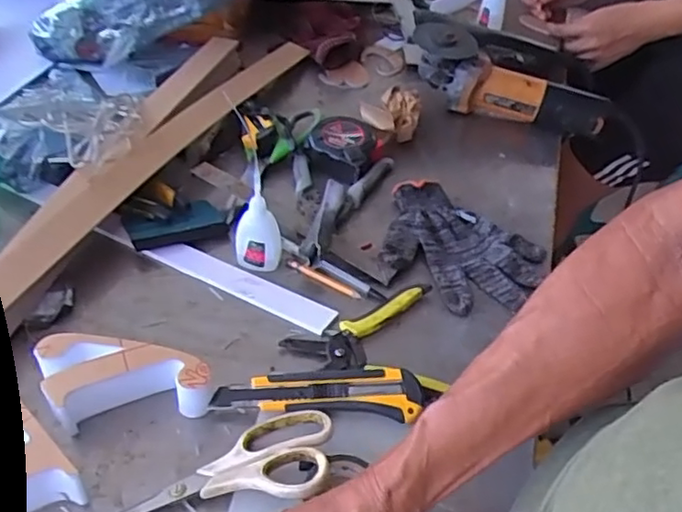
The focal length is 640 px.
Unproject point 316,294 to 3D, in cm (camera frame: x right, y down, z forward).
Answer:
(-2.4, 3.7, 61.8)

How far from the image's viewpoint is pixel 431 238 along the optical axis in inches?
26.58

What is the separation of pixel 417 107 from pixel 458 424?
21.60 inches

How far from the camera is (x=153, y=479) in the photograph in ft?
1.54

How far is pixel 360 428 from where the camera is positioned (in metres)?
0.50

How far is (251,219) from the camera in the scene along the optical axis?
601mm

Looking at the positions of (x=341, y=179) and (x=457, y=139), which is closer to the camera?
(x=341, y=179)

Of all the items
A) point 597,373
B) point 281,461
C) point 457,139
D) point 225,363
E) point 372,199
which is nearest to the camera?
point 597,373

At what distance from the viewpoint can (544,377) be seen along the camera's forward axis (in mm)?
367

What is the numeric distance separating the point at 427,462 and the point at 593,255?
0.15 m

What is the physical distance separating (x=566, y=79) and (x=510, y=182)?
1.126 feet

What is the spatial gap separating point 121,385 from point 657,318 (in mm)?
379

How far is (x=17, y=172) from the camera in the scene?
0.68 m

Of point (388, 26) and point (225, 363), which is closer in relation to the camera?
point (225, 363)

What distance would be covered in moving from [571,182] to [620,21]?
280 mm

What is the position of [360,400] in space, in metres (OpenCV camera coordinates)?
(0.016, 0.116, 0.509)

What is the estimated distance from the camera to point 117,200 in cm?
65.2

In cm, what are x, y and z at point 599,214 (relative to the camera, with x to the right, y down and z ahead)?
(65.7, -10.6, 161.9)

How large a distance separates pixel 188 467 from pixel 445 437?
216mm

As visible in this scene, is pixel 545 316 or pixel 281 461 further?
pixel 281 461

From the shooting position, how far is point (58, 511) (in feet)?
1.48

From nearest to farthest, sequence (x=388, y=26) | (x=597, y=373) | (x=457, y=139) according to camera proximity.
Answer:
(x=597, y=373)
(x=457, y=139)
(x=388, y=26)

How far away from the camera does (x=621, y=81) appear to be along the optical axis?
106.3 cm
